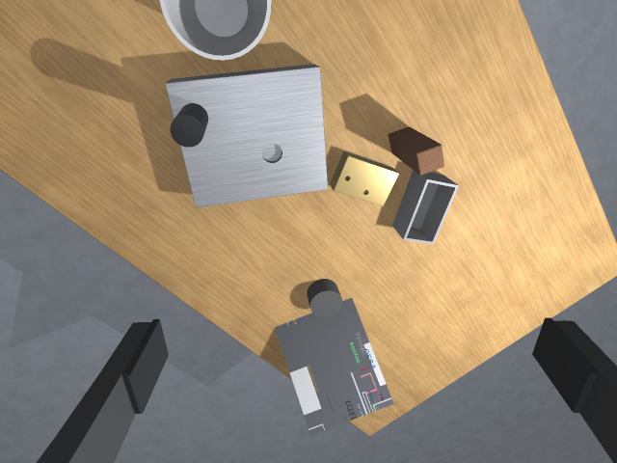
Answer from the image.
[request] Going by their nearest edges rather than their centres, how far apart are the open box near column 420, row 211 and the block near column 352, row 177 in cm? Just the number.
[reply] 2.6
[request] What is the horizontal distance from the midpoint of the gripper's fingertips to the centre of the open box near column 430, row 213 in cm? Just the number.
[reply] 21.7
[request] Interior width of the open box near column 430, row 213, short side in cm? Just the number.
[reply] 3.5
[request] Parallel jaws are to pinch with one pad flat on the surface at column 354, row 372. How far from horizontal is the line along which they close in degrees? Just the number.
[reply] 46
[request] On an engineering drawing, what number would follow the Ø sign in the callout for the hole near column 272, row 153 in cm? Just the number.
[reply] 2.0
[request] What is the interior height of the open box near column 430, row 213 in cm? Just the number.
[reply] 3.5
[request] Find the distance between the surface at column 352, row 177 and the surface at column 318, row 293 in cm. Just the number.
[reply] 15.6
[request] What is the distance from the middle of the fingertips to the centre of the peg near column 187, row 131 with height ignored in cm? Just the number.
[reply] 7.0
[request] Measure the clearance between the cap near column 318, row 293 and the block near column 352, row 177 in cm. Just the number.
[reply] 12.5
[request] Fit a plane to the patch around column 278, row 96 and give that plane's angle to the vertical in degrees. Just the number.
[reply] 90
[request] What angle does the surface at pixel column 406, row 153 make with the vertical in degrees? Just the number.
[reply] 0
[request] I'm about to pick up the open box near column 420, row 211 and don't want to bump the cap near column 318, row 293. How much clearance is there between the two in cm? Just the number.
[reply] 10.8
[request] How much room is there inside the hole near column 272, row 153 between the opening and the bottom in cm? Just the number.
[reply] 0.7
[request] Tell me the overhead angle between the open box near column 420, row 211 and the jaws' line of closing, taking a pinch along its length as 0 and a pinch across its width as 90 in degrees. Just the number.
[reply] 76
